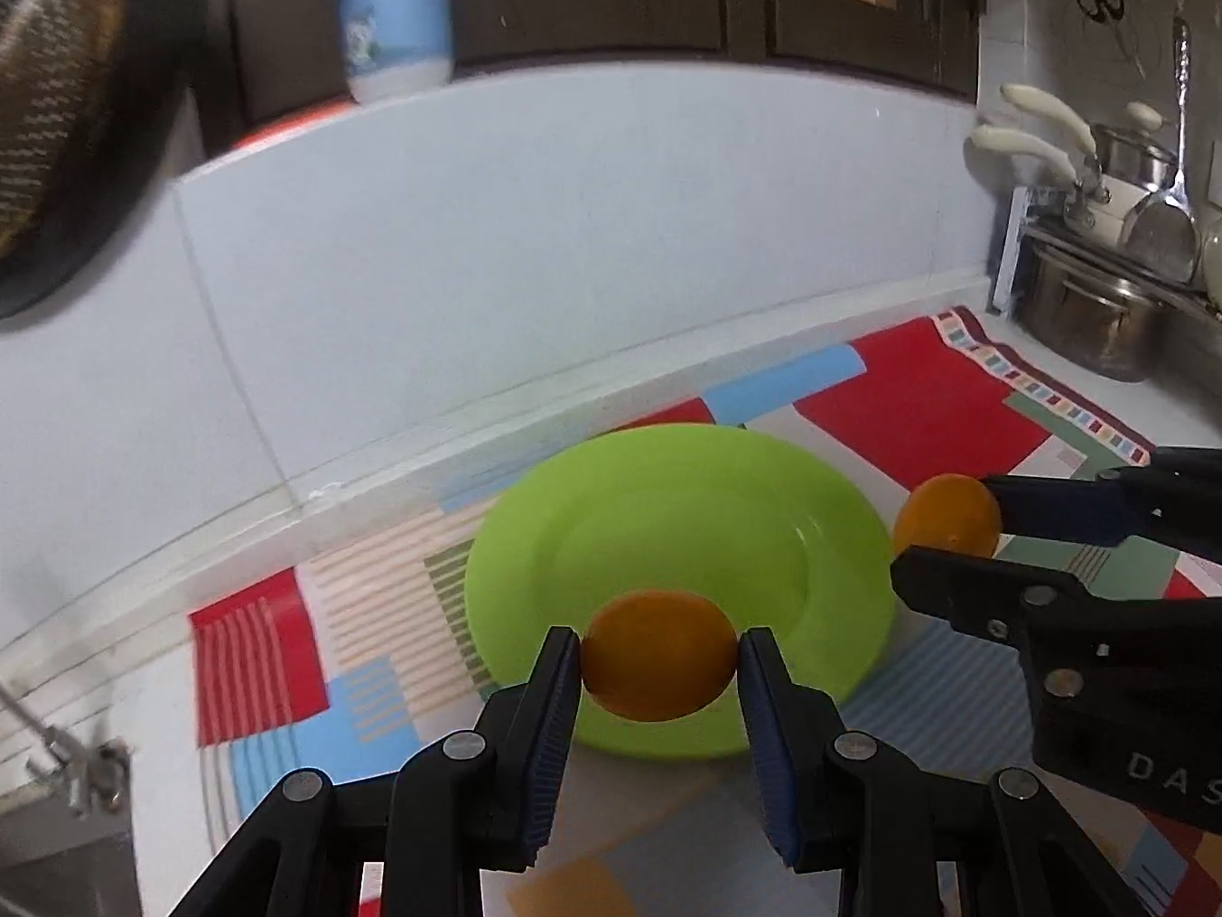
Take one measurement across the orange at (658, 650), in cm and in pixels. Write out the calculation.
Actual span: about 2.9 cm
Endpoints: (656, 723), (661, 590)
Span in the image = sqrt((661 - 656)^2 + (723 - 590)^2) = 133 px
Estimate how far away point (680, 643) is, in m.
0.112
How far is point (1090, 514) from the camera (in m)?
0.119
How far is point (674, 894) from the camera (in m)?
0.171
